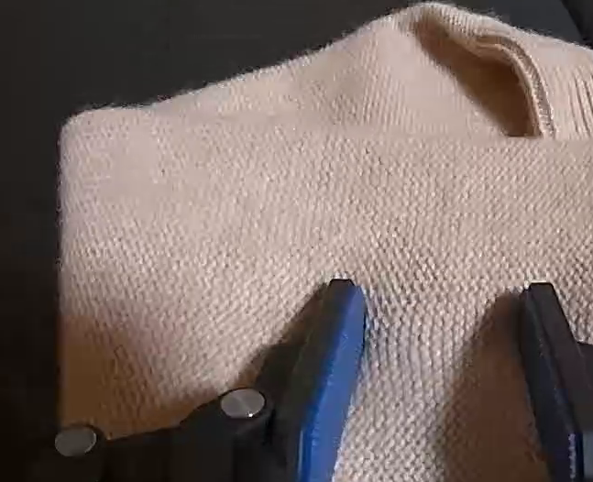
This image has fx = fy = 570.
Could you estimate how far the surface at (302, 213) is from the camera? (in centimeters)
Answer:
14.0 cm
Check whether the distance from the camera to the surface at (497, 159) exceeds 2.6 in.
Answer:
yes
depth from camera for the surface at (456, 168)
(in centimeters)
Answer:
14.5 cm
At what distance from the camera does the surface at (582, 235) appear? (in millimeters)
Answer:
129 mm
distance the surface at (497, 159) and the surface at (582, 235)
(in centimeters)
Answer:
3.2 cm
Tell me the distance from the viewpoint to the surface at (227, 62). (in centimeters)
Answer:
20.7 cm
